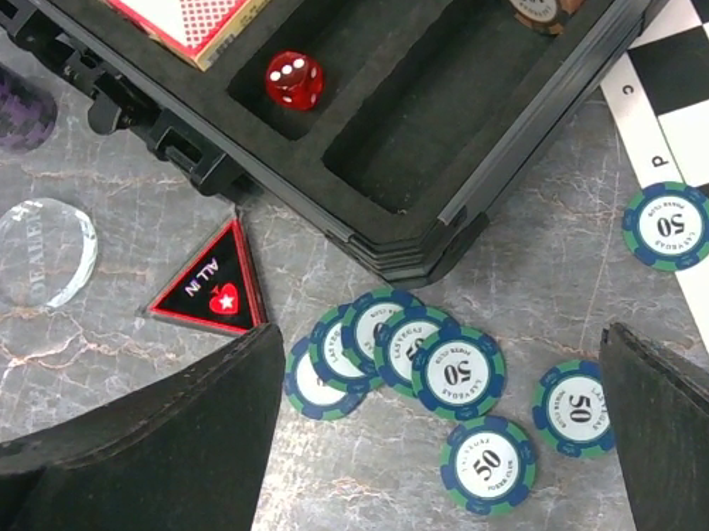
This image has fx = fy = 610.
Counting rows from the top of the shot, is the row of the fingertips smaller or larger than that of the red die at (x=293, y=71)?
larger

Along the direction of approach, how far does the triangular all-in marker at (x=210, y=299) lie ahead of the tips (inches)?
3.4 inches

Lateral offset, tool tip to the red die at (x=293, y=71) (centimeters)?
left 6.0 centimeters

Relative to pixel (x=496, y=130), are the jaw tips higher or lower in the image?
lower

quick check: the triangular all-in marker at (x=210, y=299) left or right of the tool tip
left

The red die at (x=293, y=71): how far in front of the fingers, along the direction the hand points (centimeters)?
13.4 centimeters

